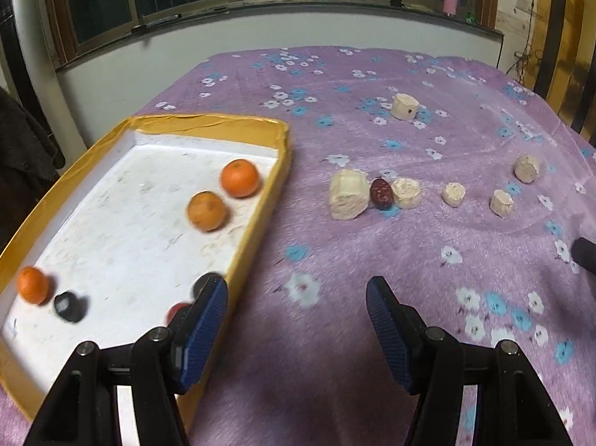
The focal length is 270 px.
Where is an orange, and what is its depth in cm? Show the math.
Pixel: (239, 179)
Edge pixels: (225, 190), (255, 167)
Span in pixels = √((255 − 225)² + (190 − 167)²) = 38 px
True span ≈ 3.2 cm
Depth = focal length × true span ÷ span in pixels = 270 × 3.2 ÷ 38 = 22.7 cm
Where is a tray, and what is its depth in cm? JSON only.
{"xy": [112, 237], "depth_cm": 20.1}
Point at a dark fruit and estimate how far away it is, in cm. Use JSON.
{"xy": [381, 193], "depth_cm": 21.5}
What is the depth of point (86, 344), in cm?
6.1
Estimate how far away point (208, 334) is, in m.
0.09
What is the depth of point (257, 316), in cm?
15.9
